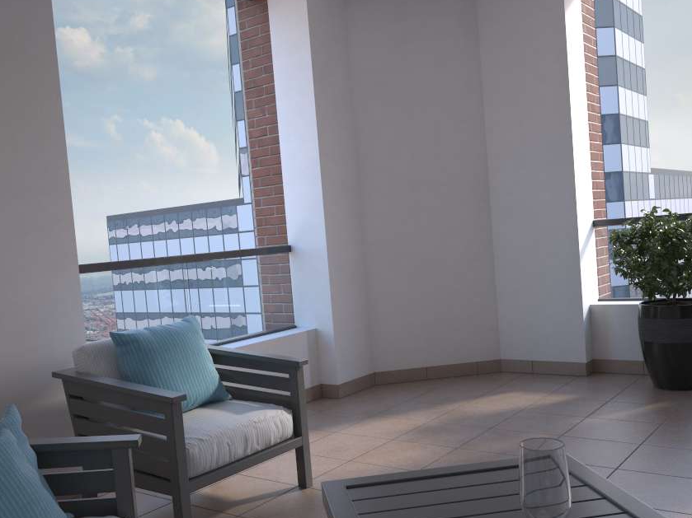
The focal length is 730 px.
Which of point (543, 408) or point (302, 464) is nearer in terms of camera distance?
point (302, 464)

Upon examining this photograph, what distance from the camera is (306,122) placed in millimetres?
5096

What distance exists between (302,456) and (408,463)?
1.91ft

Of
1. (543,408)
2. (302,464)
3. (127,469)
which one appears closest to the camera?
(127,469)

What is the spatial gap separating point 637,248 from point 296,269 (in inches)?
90.4

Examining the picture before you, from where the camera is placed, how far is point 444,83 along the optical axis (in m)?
5.49

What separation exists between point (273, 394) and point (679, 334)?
263 centimetres

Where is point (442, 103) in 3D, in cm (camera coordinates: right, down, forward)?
(72, -116, 550)

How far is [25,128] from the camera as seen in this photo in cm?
333

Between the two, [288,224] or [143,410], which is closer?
[143,410]

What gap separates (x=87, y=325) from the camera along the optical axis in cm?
392

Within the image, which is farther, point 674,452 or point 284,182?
point 284,182

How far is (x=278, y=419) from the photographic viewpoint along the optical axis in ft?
10.6

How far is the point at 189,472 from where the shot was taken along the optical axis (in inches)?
111

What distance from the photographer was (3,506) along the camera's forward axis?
1.76 metres

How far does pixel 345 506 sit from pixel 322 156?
354 centimetres

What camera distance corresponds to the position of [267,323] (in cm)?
506

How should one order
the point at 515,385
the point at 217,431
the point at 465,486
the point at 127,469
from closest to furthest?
the point at 465,486 < the point at 127,469 < the point at 217,431 < the point at 515,385

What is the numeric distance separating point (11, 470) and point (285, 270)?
136 inches

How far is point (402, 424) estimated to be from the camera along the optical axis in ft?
14.1

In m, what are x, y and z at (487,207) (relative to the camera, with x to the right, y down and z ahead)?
(1.07, -0.39, 5.57)

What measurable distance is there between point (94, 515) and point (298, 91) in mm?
3573

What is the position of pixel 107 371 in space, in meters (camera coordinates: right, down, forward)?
(-1.04, 0.49, 3.17)
